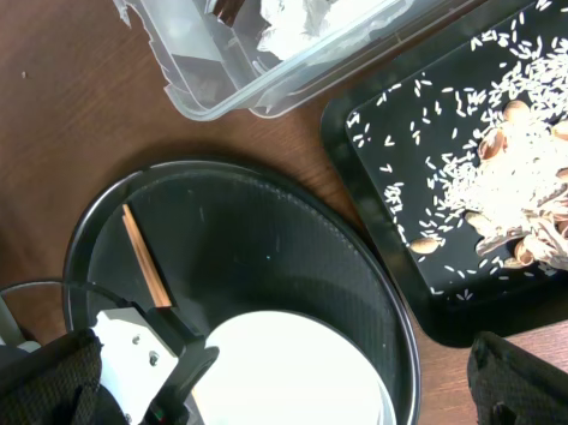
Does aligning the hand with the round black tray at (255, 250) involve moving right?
No.
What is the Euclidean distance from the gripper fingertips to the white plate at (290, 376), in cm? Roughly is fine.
The gap is 28 centimetres.
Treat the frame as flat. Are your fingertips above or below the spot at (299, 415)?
In the frame, the fingertips are above the spot at (299, 415).
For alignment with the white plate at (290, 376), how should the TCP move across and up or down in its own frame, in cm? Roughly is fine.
It's 1 centimetre right and 21 centimetres down.
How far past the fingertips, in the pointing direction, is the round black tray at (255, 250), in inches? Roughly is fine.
Roughly 9 inches.
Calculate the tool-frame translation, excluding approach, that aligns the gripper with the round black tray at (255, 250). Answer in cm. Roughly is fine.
Shift 3 centimetres left and 10 centimetres down.
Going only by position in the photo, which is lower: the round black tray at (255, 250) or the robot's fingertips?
The robot's fingertips are lower in the photo.
